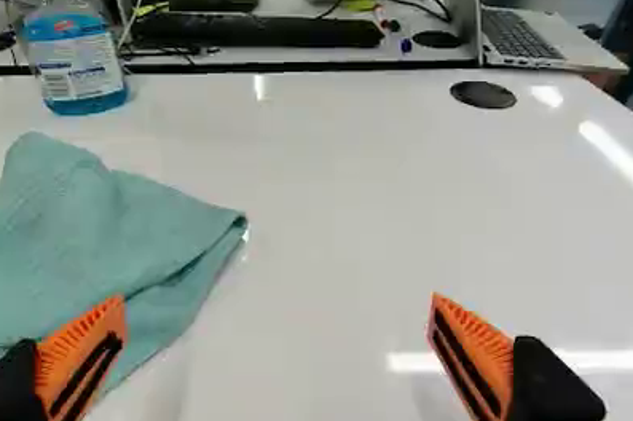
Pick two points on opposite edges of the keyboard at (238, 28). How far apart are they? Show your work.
Actual size ~ 43.7 cm
Edges: (133, 28), (380, 30)
Apparent size = sqrt((380 - 133)**2 + (30 - 28)**2) = 247 px
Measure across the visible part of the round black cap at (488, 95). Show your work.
Actual size ~ 8.9 cm
Edges: (452, 95), (514, 95)
Apparent size = 514 - 452 = 62 px
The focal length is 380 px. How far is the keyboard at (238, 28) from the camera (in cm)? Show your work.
Distance from the camera = focal length * actual size / apparent size = 380 * 43.7 / 247 = 67.2 cm
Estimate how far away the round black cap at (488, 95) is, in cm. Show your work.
Distance from the camera = focal length * actual size / apparent size = 380 * 8.9 / 62 = 54.5 cm
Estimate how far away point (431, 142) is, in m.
0.457
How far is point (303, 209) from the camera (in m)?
0.360
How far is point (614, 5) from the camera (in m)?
2.117
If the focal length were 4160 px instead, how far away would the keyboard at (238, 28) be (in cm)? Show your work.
Distance from the camera = focal length * actual size / apparent size = 4160 * 43.7 / 247 = 736.0 cm
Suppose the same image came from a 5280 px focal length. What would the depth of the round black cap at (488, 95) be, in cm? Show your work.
Distance from the camera = focal length * actual size / apparent size = 5280 * 8.9 / 62 = 757.9 cm
